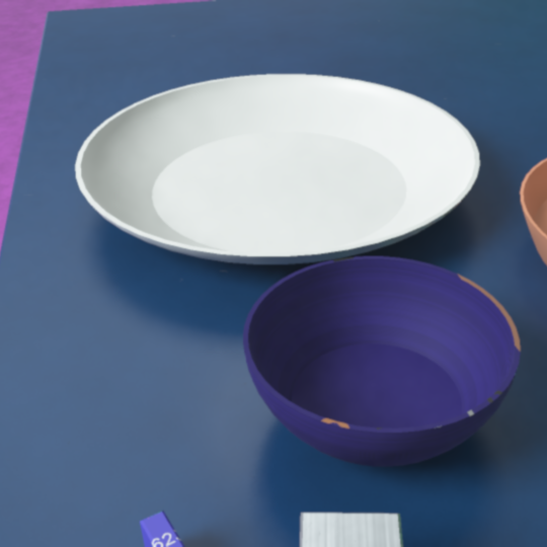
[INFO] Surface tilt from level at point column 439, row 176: 29°
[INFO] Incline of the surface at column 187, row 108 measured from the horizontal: 36°
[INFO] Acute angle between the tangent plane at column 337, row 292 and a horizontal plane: 69°
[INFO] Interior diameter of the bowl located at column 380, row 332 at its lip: 0.096 meters
